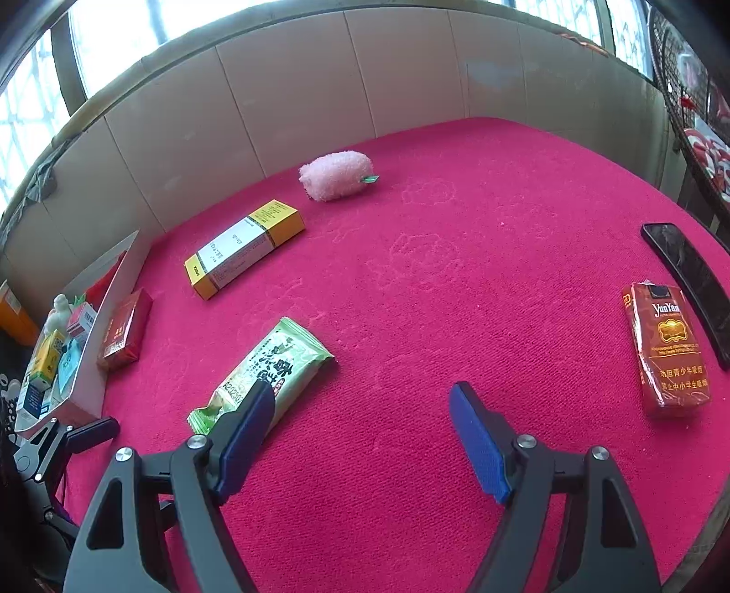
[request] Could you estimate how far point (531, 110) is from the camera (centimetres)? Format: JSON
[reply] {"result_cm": 45.6}
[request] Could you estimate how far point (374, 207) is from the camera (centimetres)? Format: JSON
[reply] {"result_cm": 25.8}
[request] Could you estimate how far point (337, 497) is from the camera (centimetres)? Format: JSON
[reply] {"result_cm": 11.0}
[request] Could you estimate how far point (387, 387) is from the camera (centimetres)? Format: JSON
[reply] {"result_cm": 14.3}
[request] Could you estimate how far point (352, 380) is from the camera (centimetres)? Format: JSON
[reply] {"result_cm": 14.9}
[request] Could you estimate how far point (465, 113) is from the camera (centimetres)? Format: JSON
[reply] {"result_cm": 42.9}
